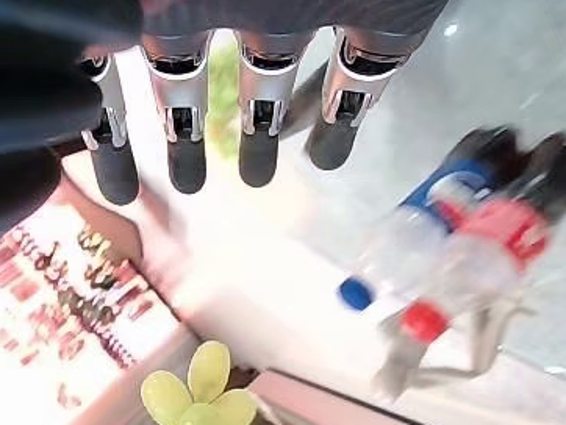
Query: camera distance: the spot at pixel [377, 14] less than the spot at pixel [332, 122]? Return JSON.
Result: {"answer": true}
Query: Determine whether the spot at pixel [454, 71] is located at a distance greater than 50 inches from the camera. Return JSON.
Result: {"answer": false}
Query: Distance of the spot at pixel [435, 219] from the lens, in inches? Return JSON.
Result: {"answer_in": 17.4}
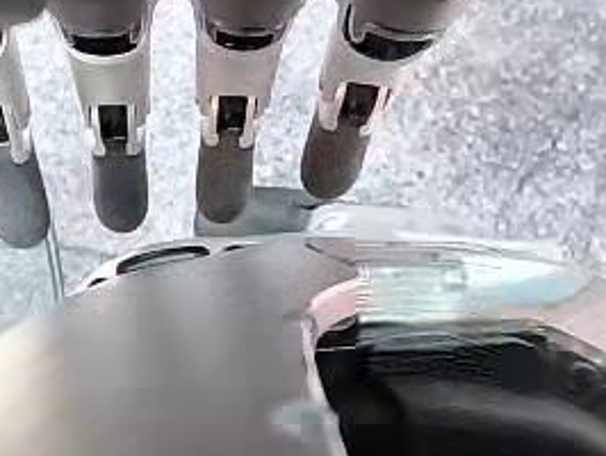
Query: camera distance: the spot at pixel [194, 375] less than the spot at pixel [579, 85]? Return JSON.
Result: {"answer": true}
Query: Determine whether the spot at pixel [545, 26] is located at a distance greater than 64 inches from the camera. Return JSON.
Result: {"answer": false}
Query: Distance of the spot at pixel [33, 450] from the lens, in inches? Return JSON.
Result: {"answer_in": 2.3}
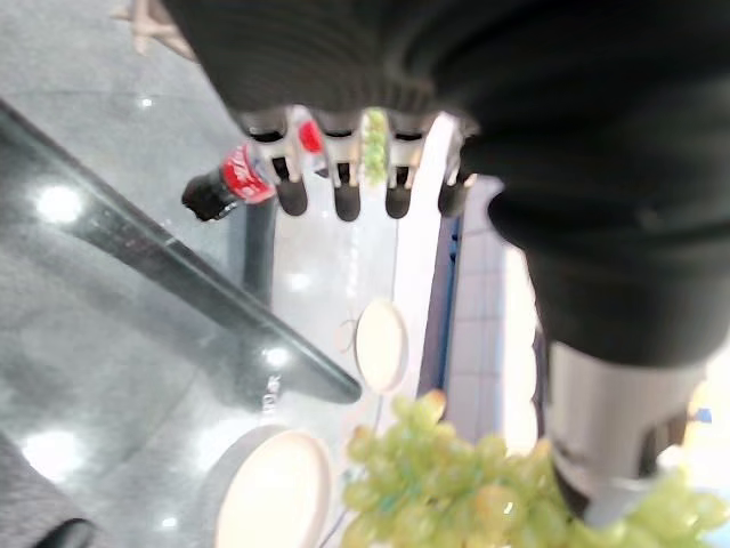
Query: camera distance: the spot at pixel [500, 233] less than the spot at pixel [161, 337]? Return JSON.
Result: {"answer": true}
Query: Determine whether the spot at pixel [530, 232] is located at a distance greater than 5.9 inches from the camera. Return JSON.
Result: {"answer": false}
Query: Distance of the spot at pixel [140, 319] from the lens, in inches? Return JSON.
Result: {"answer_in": 16.2}
